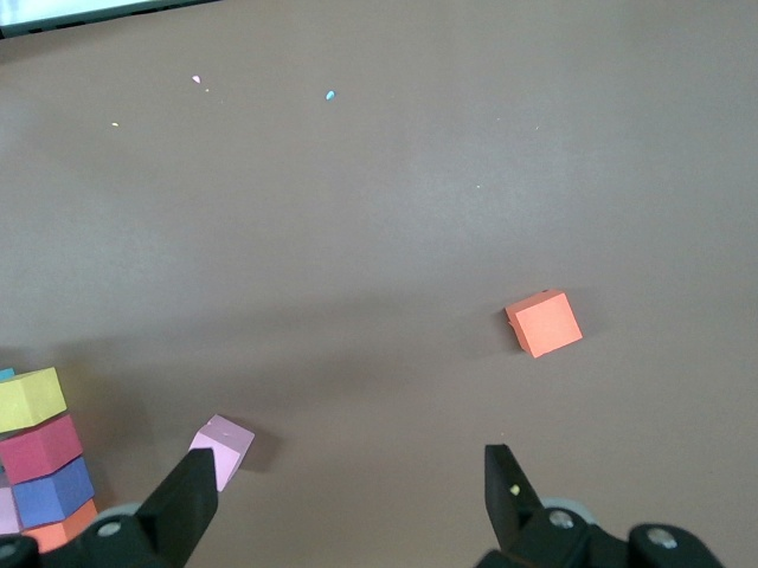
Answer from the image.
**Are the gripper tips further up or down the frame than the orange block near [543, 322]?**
Down.

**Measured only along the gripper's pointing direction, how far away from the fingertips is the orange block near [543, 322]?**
Approximately 0.369 metres.

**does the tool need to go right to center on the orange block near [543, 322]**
yes

